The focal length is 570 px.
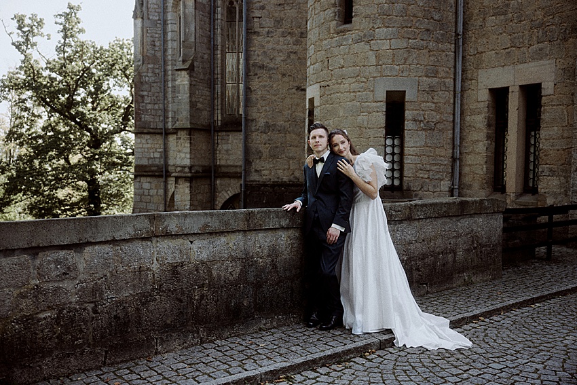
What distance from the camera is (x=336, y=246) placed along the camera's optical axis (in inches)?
204

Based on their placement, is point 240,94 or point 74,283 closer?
point 74,283

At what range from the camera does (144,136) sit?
20.5 m

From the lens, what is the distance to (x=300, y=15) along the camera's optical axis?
54.1 feet

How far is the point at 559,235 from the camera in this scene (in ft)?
33.9

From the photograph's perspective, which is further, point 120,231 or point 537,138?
point 537,138

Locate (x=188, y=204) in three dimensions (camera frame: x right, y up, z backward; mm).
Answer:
(-3395, -414, -19172)

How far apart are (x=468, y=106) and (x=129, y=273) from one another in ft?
29.1

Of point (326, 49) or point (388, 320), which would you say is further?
point (326, 49)

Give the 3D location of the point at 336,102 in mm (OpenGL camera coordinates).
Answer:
(973, 1835, -11492)

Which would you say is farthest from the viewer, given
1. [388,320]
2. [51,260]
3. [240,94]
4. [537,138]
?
[240,94]

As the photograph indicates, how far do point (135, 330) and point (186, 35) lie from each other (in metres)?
15.8

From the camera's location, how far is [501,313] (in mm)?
6090

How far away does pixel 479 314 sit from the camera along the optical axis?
5.85 m

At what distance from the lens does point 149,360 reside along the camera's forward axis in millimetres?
4414

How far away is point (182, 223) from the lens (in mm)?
4617

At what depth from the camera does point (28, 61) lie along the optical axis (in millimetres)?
25594

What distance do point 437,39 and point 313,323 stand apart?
763 cm

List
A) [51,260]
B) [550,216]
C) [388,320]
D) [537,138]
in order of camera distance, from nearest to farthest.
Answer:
[51,260] < [388,320] < [550,216] < [537,138]

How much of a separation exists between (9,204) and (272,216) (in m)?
21.8

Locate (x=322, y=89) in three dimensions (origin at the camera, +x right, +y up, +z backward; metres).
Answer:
(0.72, 2.14, -11.80)

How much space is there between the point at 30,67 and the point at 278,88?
14.4 metres

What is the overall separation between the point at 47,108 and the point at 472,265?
22.4 metres
